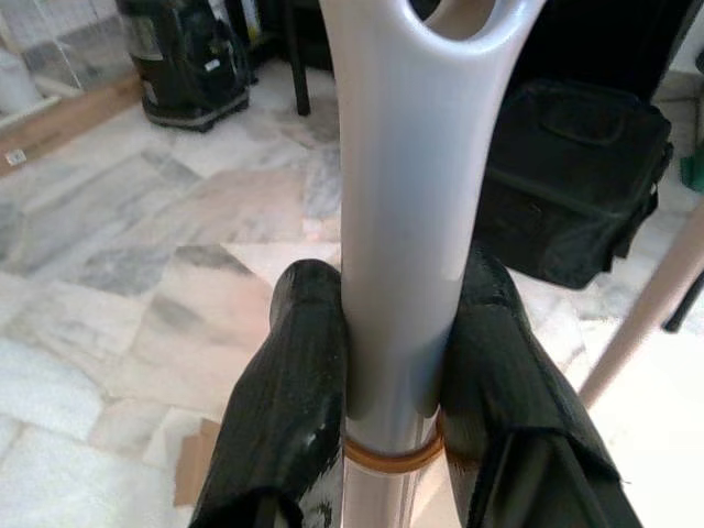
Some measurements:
Please tell me the depth of the spot at pixel (215, 219) as seen from the camera. Give it in cm. Number only.
115.4
Which object lies further away from the lens, the spot at pixel (135, 23) or the spot at pixel (83, 256)?
spot at pixel (135, 23)
What depth does the camera see the spot at pixel (372, 286) at in cm? Number only.
6.8
Farther one, the spot at pixel (397, 446) or the spot at pixel (193, 221)?
spot at pixel (193, 221)
